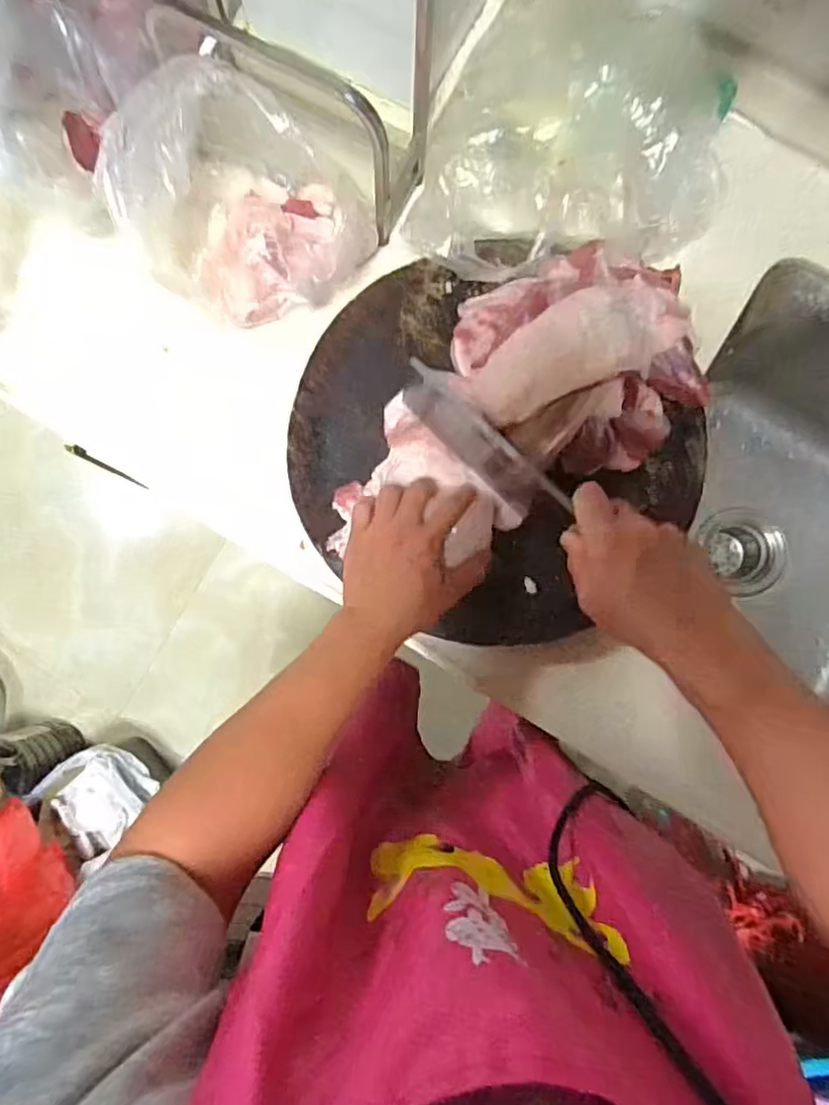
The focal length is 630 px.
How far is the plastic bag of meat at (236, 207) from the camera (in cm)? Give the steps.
Edges: (125, 98), (329, 300)
Real span ≈ 25.0 cm
Apparent span = √((329 - 125)² + (300 - 98)²) = 287 px
Depth = focal length × real span / apparent span = 630 × 25.0 / 287 = 54.9 cm
